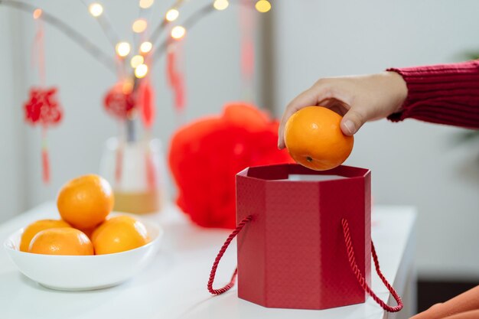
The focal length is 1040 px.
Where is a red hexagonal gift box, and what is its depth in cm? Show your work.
Pixel: (304, 239)
Endpoints: (236, 206), (402, 301)
Apparent size = sqrt((402 - 236)^2 + (301 - 206)^2) = 191 px
True size ≈ 20.6 cm
Depth = focal length * true size / apparent size = 1040 * 20.6 / 191 = 112.2 cm
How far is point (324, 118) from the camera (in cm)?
112.7
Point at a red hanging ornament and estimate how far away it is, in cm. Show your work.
Pixel: (44, 118)
Endpoints: (42, 89), (46, 182)
Apparent size = sqrt((46 - 42)^2 + (182 - 89)^2) = 93 px
True size ≈ 12.8 cm
Depth = focal length * true size / apparent size = 1040 * 12.8 / 93 = 143.1 cm
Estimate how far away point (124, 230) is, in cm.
123.9
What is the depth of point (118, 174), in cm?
157.0
